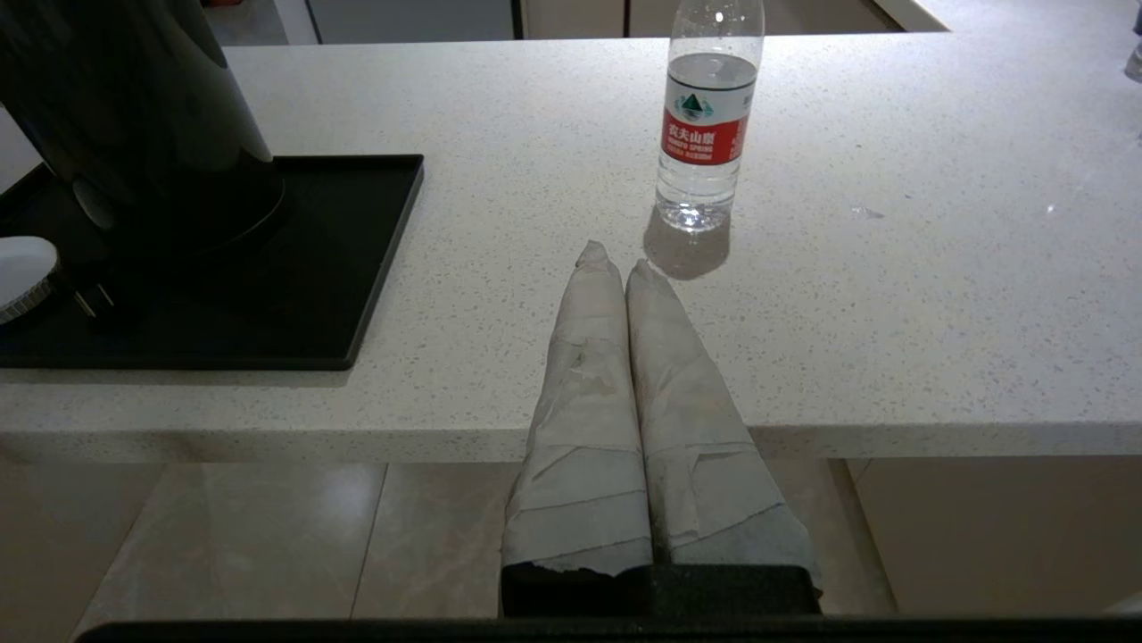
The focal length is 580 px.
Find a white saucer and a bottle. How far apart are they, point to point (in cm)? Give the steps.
White saucer: pixel (29, 257), depth ≈ 42.8 cm
Bottle: pixel (699, 101), depth ≈ 38.4 cm
Gap across the image ≈ 50.4 cm
Depth gap = 42.8 - 38.4 = 4.4 cm
Distance = sqrt(gap across the image^2 + depth gap^2) = sqrt(50.4^2 + 4.4^2) = 50.6 cm
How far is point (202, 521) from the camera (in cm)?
115.4
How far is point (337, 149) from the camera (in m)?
0.557
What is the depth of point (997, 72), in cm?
65.2
